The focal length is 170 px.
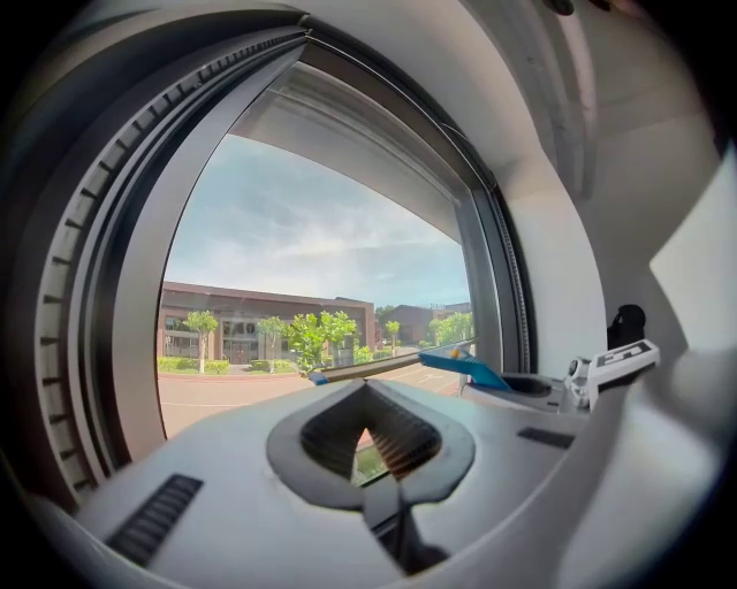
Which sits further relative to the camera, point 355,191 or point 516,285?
point 516,285

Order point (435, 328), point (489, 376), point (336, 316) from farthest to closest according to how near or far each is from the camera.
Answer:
1. point (435, 328)
2. point (336, 316)
3. point (489, 376)

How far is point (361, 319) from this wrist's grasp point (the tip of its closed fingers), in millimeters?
248

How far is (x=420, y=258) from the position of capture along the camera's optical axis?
0.486m

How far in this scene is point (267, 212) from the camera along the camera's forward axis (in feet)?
0.906

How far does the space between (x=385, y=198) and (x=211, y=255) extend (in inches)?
16.50

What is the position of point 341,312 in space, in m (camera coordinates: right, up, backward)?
(-0.044, -0.038, -0.336)

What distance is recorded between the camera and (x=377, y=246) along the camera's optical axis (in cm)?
40.0

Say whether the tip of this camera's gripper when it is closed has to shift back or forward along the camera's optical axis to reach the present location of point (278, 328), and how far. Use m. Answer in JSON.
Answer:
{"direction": "forward", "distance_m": 0.163}

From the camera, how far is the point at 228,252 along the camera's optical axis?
9.38 inches

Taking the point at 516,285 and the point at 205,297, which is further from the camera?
the point at 516,285

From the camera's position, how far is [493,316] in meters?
0.542

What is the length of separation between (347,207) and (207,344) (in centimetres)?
37.4

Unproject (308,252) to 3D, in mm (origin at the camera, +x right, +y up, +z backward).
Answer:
(-104, 76, -310)

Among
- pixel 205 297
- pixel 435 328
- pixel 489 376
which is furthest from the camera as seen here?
pixel 435 328

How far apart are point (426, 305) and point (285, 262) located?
1.229ft

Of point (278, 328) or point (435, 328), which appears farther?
point (435, 328)

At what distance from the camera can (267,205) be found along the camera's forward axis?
0.276m

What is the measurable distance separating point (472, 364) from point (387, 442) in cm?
14.2

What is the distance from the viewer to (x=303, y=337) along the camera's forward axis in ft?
0.962

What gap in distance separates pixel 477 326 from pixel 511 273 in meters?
0.232

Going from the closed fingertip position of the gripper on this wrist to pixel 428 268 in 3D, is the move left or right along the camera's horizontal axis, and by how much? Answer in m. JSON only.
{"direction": "right", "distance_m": 0.186}

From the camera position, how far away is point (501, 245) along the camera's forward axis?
1.756ft

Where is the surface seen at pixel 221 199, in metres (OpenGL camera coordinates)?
(-0.249, 0.164, -0.232)

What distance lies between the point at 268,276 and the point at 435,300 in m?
0.440

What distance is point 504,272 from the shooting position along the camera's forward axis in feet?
1.709

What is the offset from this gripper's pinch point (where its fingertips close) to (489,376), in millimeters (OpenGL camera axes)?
(129, -38, -45)
